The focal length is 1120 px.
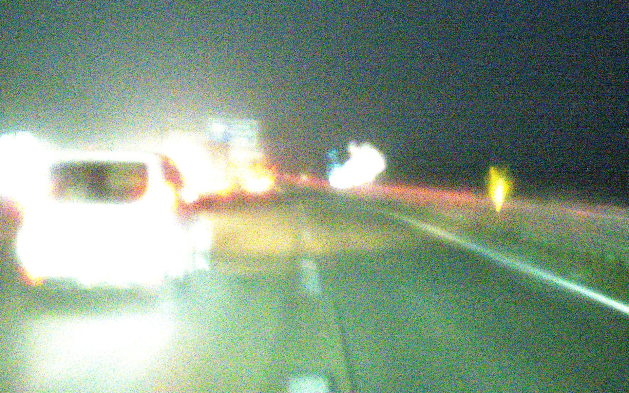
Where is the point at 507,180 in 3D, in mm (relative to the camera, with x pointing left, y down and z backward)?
(-4684, -280, -26996)

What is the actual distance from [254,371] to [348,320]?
342 cm

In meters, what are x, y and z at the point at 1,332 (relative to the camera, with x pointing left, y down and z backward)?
(3.06, 1.36, -11.03)

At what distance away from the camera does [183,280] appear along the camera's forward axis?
453 inches

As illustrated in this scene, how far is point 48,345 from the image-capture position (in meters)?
10.7

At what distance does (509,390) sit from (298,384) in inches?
60.6

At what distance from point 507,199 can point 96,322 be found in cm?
1714

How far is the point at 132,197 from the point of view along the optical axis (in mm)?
11272

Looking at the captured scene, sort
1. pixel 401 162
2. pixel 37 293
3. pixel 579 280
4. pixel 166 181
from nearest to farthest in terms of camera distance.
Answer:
pixel 37 293, pixel 166 181, pixel 579 280, pixel 401 162

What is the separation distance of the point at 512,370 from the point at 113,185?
4561 millimetres

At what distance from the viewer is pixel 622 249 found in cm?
1710

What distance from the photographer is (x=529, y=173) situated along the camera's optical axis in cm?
2705

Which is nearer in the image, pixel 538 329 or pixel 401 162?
pixel 538 329

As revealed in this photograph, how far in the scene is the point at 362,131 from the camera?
255 feet

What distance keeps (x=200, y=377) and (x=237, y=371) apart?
1.45 ft

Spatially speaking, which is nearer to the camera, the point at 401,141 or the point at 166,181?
the point at 166,181

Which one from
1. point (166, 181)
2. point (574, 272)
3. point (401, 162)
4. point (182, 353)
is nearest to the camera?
point (182, 353)

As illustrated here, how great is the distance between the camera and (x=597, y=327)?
1179cm

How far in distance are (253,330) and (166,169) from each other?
231 cm

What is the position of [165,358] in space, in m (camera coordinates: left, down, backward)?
(1.22, 1.37, -9.31)

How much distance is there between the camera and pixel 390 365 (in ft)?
29.8

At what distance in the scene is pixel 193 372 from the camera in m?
8.68
